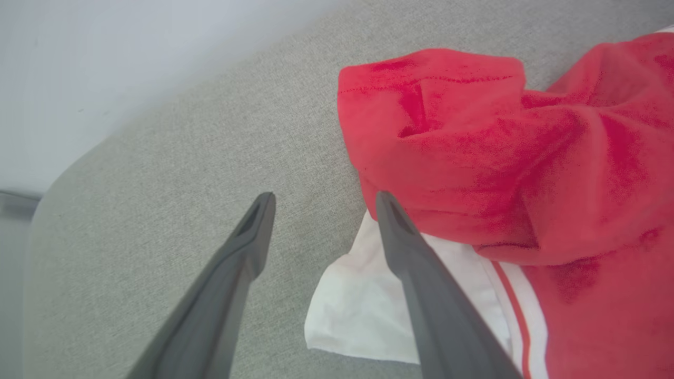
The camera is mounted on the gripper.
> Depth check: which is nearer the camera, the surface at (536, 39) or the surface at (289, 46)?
the surface at (536, 39)
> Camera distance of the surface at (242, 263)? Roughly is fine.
around 7 centimetres
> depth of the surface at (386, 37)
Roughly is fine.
around 24 centimetres
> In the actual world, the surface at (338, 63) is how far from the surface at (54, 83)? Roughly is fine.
around 44 centimetres
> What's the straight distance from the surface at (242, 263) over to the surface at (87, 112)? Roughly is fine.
around 55 centimetres
